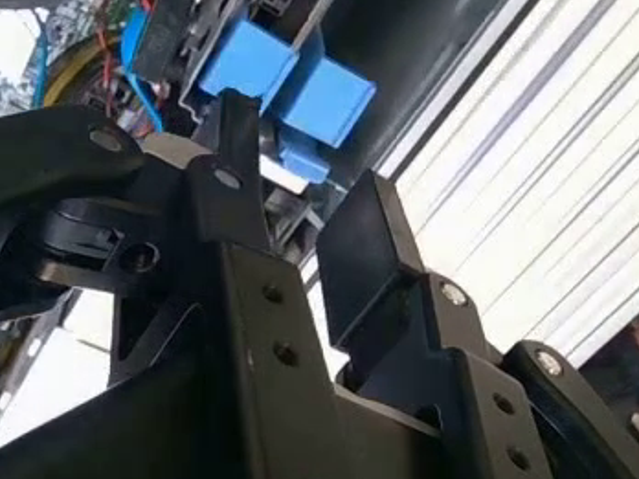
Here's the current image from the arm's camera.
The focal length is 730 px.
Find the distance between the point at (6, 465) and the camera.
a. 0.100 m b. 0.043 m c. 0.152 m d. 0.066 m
d. 0.066 m
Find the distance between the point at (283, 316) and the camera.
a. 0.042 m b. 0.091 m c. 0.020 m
b. 0.091 m
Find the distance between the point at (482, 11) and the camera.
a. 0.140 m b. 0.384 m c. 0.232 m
c. 0.232 m
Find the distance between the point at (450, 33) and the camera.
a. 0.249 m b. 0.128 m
a. 0.249 m
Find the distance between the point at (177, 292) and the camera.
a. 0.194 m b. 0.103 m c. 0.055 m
b. 0.103 m
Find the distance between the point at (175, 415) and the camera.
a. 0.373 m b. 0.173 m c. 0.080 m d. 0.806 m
c. 0.080 m
